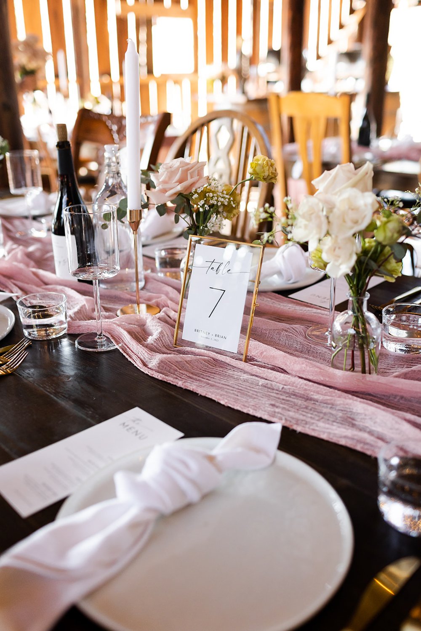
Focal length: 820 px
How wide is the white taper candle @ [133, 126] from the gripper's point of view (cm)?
2.2 centimeters
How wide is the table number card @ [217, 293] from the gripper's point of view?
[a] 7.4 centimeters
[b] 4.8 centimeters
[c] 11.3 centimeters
c
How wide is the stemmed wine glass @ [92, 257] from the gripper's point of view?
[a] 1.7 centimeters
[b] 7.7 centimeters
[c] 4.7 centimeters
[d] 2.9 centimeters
b
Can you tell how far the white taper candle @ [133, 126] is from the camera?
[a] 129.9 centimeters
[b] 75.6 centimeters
a
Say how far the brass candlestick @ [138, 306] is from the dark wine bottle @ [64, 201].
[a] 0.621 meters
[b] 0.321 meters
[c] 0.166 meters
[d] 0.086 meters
b
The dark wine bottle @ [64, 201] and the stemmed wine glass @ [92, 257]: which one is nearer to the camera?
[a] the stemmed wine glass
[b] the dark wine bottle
a
